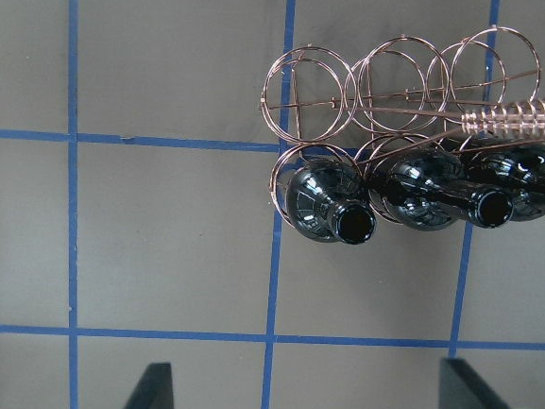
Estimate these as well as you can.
Range to the surface at (70,281)? I need it in millimetres. 527 mm
Camera distance of the basket at (311,86)? I need it in millimetres. 505 mm
Camera distance of the surface at (8,2)? I need it in millimetres. 478 mm
Please report the distance between the lens and the surface at (153,106). I need it in millimetres. 501 mm
How much distance separates the camera from the surface at (234,65)? I need it in millimetres. 498 mm
What depth would a depth sensor at the camera report for the surface at (480,328)? I need it in millimetres. 558 mm
i need the depth for the surface at (246,397)
I need it in millimetres. 559 mm
